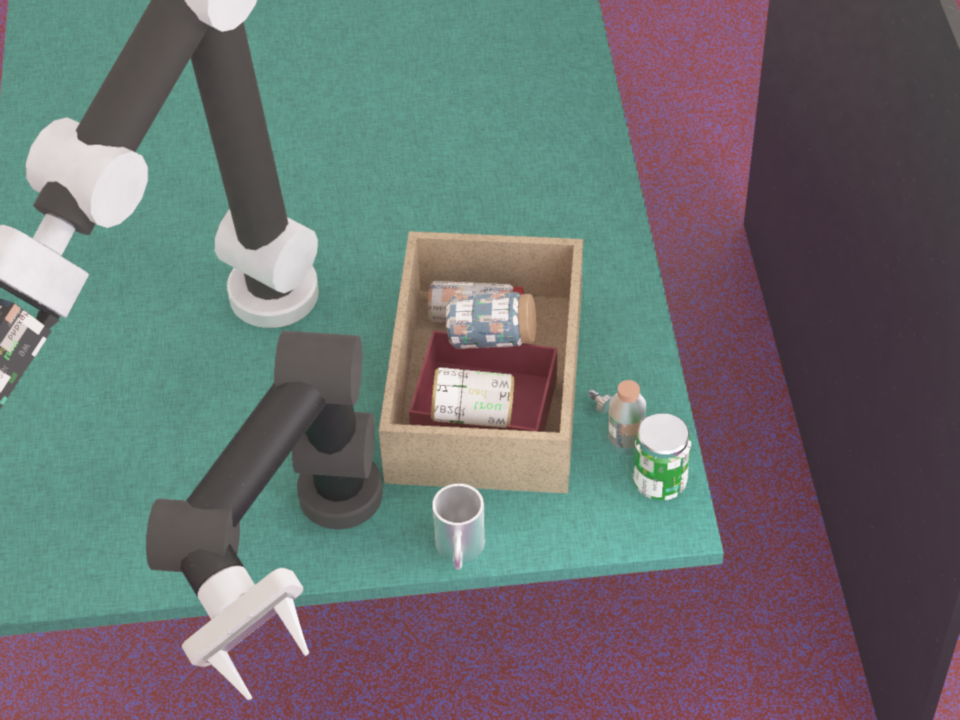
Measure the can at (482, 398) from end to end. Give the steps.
Actual size: about 10.7 cm
Edge pixels: (433, 394), (511, 401)
Apparent size = sqrt((511 - 433)^2 + (401 - 394)^2) = 78 px
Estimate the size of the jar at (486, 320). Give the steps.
Actual size: about 12.8 cm
Edge pixels: (446, 322), (535, 318)
Apparent size = sqrt((535 - 446)^2 + (322 - 318)^2) = 89 px
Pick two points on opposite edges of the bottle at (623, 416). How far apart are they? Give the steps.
Actual size: about 5.0 cm
Edge pixels: (609, 416), (644, 418)
Apparent size = sqrt((644 - 609)^2 + (418 - 416)^2) = 35 px
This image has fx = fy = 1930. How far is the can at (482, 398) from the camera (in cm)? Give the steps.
Distance = focal length * actual size / apparent size = 1930 * 10.7 / 78 = 264.8 cm
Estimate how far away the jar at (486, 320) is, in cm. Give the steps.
Distance = focal length * actual size / apparent size = 1930 * 12.8 / 89 = 277.6 cm
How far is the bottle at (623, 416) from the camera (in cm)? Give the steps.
Distance = focal length * actual size / apparent size = 1930 * 5.0 / 35 = 275.7 cm
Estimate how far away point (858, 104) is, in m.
3.06
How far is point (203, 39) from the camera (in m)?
2.49
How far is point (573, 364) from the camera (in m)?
2.71
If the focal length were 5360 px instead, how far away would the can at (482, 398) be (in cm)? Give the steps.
Distance = focal length * actual size / apparent size = 5360 * 10.7 / 78 = 735.3 cm
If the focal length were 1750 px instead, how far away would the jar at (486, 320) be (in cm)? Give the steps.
Distance = focal length * actual size / apparent size = 1750 * 12.8 / 89 = 251.7 cm
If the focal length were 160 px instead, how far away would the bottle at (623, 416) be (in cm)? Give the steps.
Distance = focal length * actual size / apparent size = 160 * 5.0 / 35 = 22.9 cm
